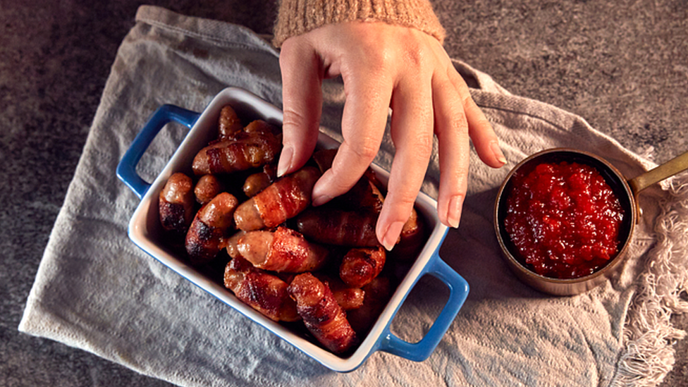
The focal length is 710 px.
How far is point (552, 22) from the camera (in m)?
0.512
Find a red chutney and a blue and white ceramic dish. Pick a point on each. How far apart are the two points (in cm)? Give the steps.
Red chutney: at (563, 219), depth: about 41.9 cm
Blue and white ceramic dish: at (159, 251), depth: about 41.8 cm
Gap in the image plane: about 23.8 cm
Depth gap = 41.9 - 41.8 = 0.1 cm
Straight-line distance = sqrt(gap in the image plane^2 + depth gap^2) = sqrt(23.8^2 + 0.1^2) = 23.8 cm
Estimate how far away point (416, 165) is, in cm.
38.6
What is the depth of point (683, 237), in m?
0.457
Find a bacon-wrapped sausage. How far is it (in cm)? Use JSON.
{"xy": [281, 251], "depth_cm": 38.4}
